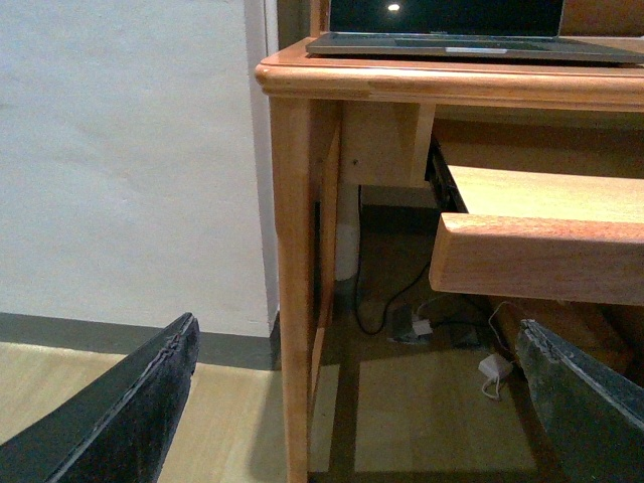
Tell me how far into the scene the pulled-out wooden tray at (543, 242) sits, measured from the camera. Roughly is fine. 9 in
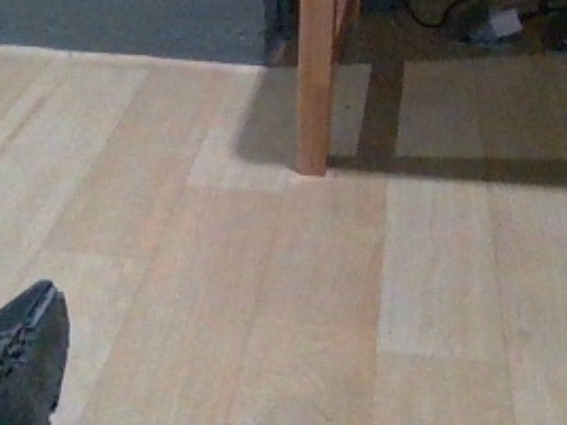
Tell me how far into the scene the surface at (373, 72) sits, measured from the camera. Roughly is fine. 49 in
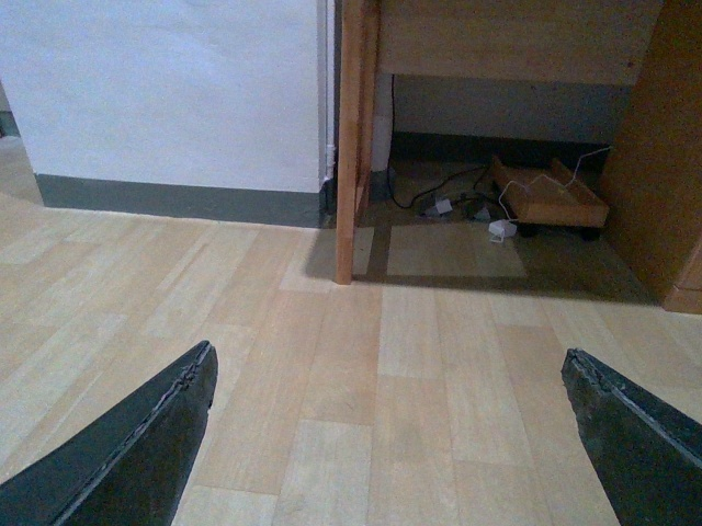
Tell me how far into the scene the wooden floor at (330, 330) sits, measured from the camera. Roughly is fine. 35 in
